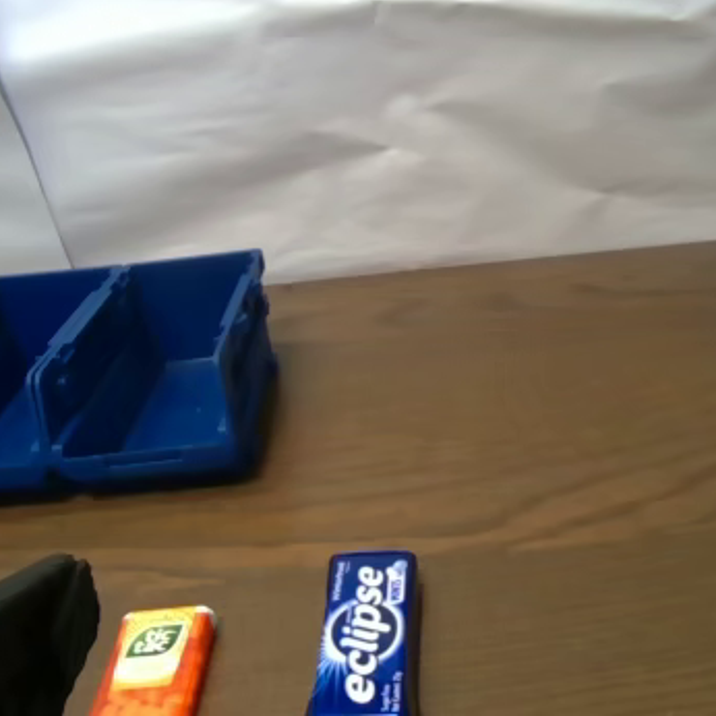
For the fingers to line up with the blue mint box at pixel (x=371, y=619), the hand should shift 22 millimeters to the left.
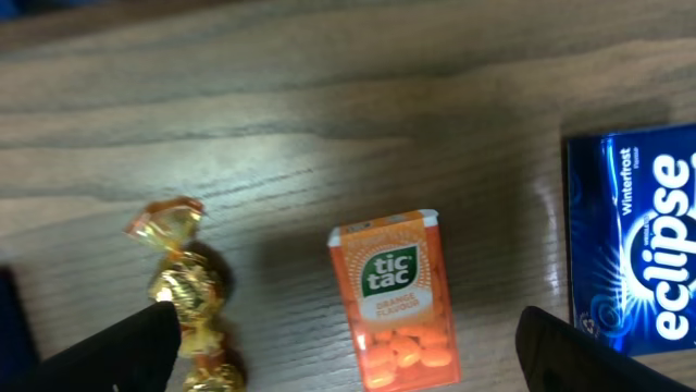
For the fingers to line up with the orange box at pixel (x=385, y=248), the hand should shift 13 millimeters to the right.
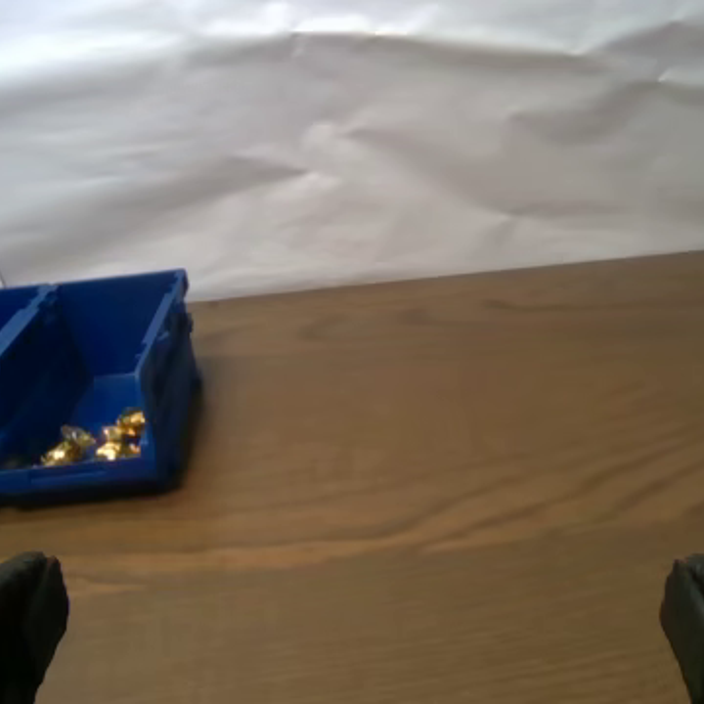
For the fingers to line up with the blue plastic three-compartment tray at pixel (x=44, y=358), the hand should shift 224 millimeters to the left.
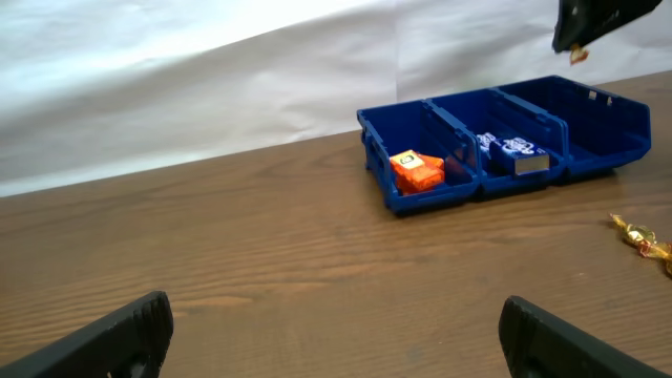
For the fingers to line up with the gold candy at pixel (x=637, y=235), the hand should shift 273 millimeters to the right.
